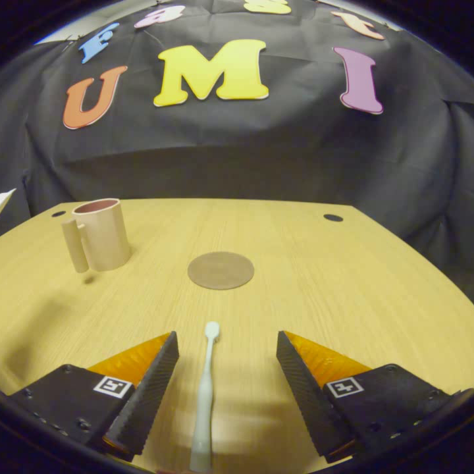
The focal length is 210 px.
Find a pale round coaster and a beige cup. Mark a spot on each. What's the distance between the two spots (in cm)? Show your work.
Pale round coaster: at (220, 270), depth ≈ 29.0 cm
Beige cup: at (95, 229), depth ≈ 24.5 cm
Offset across the image ≈ 18.3 cm
Depth offset = 29.0 − 24.5 = 4.5 cm
Distance = √(offset across the image² + depth offset²) = √(18.3² + 4.5²) = 18.8 cm
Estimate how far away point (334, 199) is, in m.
0.62
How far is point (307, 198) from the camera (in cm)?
63.2
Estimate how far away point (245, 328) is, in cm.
19.7
